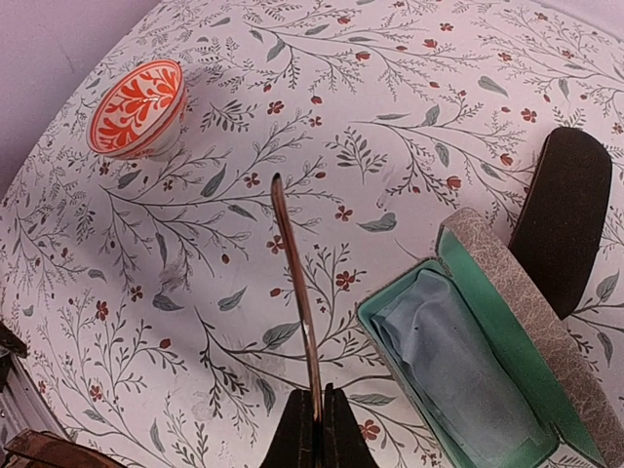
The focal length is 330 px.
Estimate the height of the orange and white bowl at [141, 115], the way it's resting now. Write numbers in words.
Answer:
Six centimetres
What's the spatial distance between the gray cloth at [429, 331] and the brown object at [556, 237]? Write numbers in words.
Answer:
Ten centimetres
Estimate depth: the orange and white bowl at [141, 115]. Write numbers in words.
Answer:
Thirty-one centimetres
